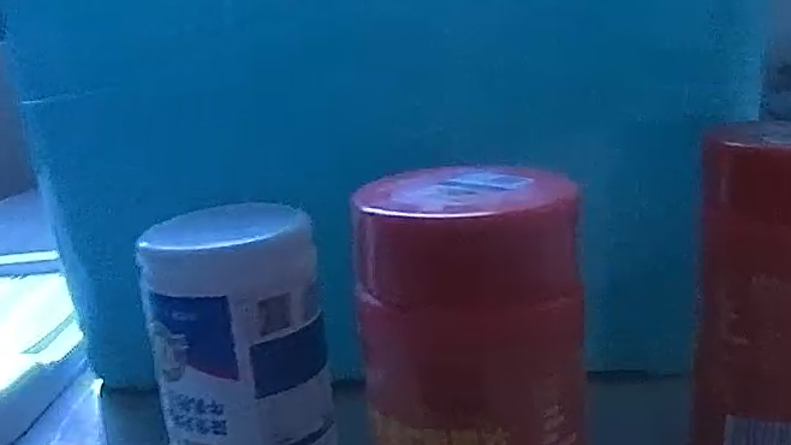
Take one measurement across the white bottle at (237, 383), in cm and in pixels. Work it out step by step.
Actual size ≈ 4.7 cm
Opposite edges: (158, 394), (330, 371)
Size in pixels = √((330 - 158)² + (394 - 371)²) = 174 px
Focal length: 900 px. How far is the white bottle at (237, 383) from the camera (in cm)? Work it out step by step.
Depth = focal length × actual size / size in pixels = 900 × 4.7 / 174 = 24.3 cm
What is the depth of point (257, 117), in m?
0.295
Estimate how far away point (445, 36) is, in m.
0.280
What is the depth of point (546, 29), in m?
0.278
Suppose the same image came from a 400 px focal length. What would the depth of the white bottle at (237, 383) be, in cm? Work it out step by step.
Depth = focal length × actual size / size in pixels = 400 × 4.7 / 174 = 10.8 cm
